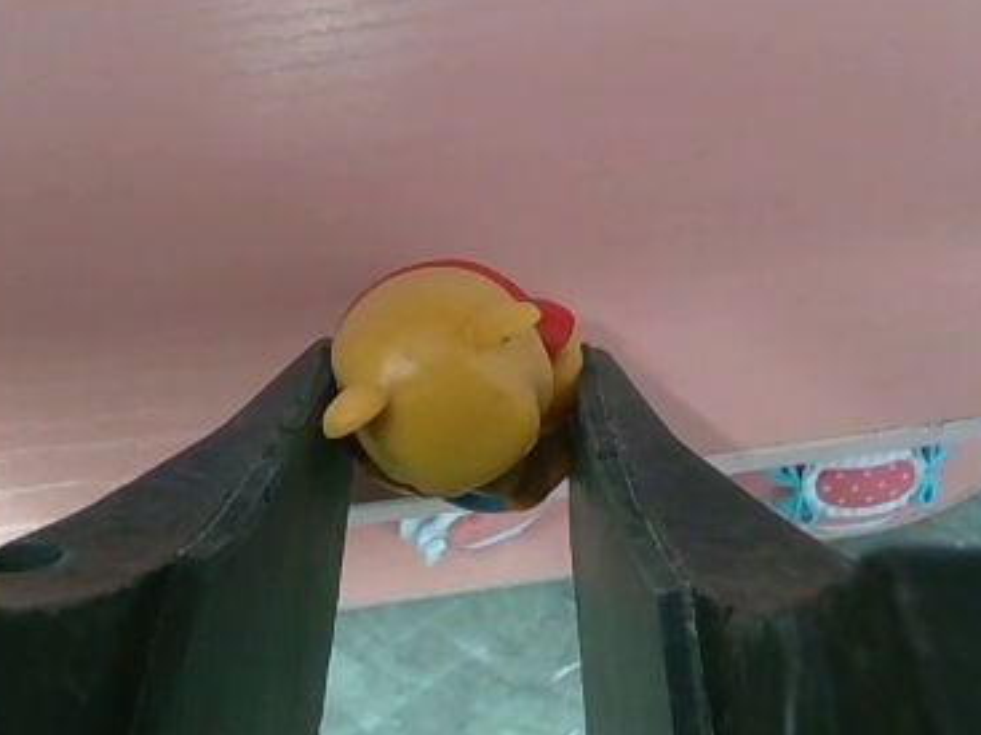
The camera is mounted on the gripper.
**Question:** Any small orange bear in view?
**Answer:** yes

